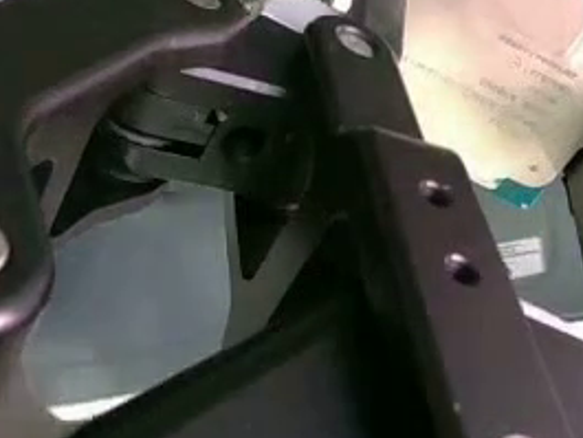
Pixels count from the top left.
> What's nearer the camera in this picture, the spot at x=126, y=119 or the spot at x=388, y=300? Tell me briefly.
The spot at x=388, y=300, I think.
> Does the spot at x=232, y=27 appear closer to the camera than the spot at x=122, y=249 in this picture? (yes/no)
Yes.
> Range to the spot at x=190, y=410, in cm? Answer in a sentence.
Its depth is about 6.5 cm.
> I want to know how far the spot at x=190, y=203 is from the camera. Report lengths in cm. Answer in a sentence.
Its depth is about 36.2 cm.
> How far into the scene is the spot at x=258, y=278, counting from the camera, in cm? Tell me briefly.
Roughly 10.4 cm.
> Now find how far the spot at x=190, y=203 is from the spot at x=258, y=278. Report lengths in cm. Tell me briefly.
Roughly 26.0 cm in a straight line.
